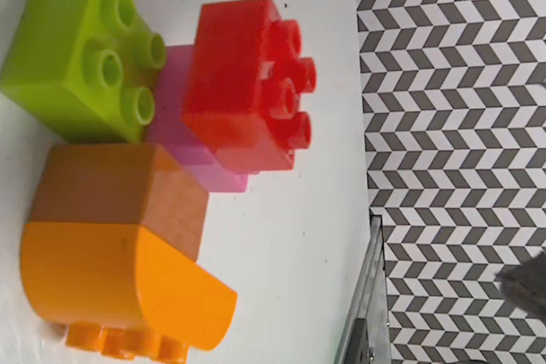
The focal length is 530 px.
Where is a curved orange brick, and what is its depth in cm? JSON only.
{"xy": [108, 281], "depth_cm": 12.6}
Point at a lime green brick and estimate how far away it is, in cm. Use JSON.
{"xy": [87, 54], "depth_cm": 12.7}
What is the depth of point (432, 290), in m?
0.754
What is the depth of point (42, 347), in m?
0.135
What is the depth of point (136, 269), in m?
0.125
